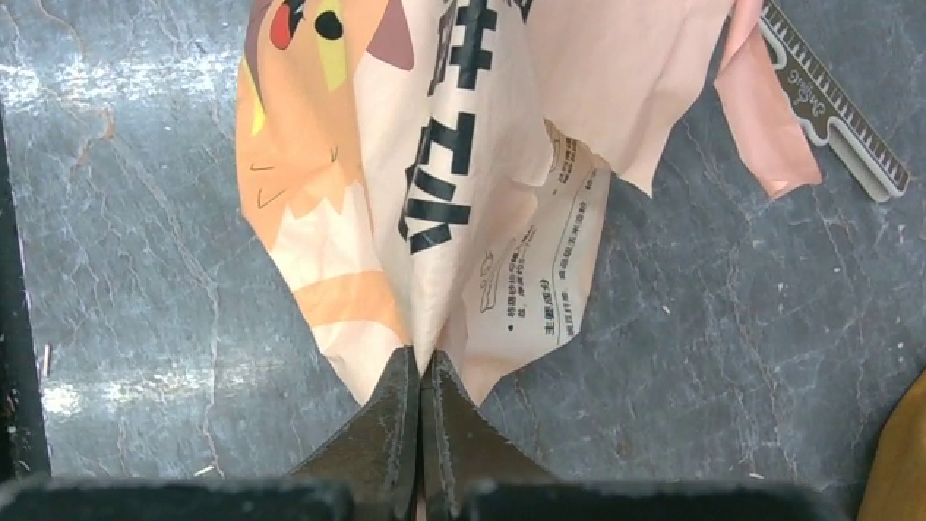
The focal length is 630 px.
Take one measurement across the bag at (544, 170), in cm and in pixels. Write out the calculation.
True size ≈ 17.2 cm
Opposite edges: (239, 170), (817, 170)
Apparent size = 817 - 239 = 578 px
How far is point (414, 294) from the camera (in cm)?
12.5
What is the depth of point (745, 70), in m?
0.18
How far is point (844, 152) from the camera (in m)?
0.31
